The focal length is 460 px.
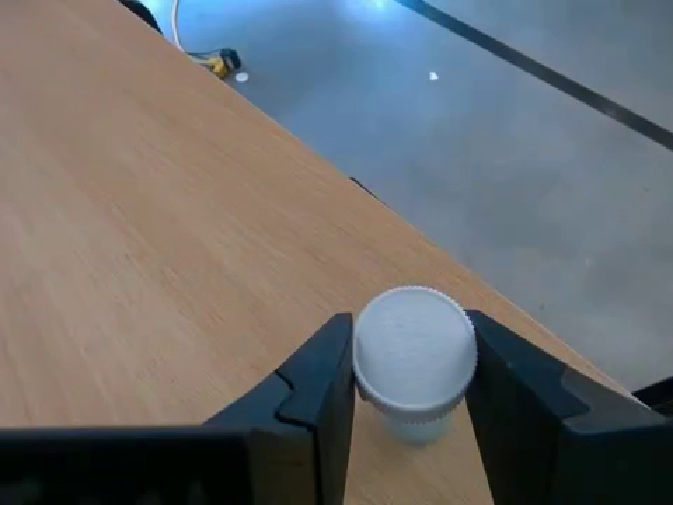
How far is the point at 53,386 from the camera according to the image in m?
0.16

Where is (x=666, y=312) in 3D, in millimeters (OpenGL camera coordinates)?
(900, -162, -1170)

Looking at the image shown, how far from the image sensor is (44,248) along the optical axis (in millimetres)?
185

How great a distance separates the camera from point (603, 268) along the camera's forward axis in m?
1.25

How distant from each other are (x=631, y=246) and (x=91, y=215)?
1450 millimetres

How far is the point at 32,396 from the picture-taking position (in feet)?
0.51

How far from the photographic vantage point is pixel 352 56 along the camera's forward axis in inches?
69.22

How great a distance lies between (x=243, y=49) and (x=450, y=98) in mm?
848

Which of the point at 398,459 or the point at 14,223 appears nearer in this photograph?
the point at 398,459

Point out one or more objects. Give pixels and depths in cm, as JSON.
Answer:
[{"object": "white cap", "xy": [412, 351], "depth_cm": 8.9}]

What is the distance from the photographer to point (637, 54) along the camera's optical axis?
5.370 ft

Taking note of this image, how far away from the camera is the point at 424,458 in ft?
0.45

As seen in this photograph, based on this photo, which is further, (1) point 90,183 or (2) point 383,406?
(1) point 90,183

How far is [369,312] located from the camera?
0.309 ft

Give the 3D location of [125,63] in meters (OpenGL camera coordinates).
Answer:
(-0.107, 0.096, -0.237)

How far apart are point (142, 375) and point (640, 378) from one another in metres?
1.29

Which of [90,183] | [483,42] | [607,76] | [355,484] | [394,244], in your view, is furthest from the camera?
[483,42]

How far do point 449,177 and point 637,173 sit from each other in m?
0.60
